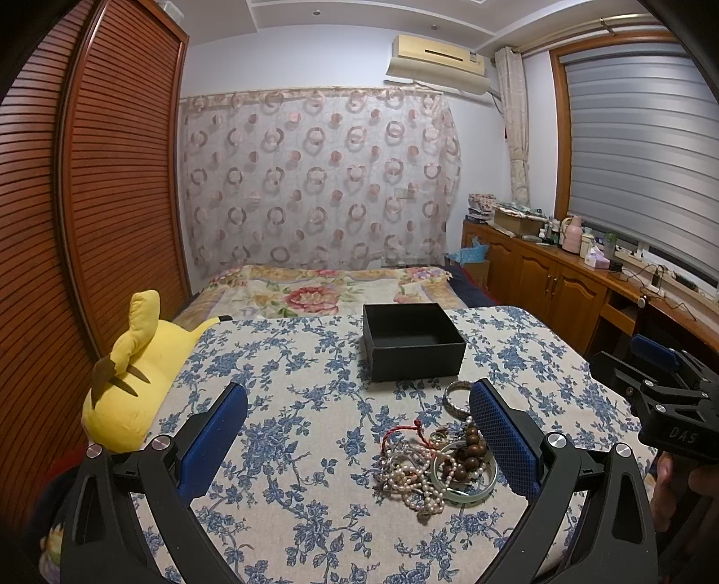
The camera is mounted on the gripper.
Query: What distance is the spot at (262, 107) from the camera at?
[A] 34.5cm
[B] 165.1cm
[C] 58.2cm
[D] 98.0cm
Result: [B] 165.1cm
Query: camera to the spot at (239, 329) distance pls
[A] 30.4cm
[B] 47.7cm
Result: [B] 47.7cm
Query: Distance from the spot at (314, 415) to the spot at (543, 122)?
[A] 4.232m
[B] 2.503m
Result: [B] 2.503m
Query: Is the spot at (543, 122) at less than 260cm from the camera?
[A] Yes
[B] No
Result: [A] Yes
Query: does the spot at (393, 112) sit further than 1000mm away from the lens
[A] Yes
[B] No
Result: [A] Yes
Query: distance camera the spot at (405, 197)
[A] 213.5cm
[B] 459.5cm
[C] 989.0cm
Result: [A] 213.5cm
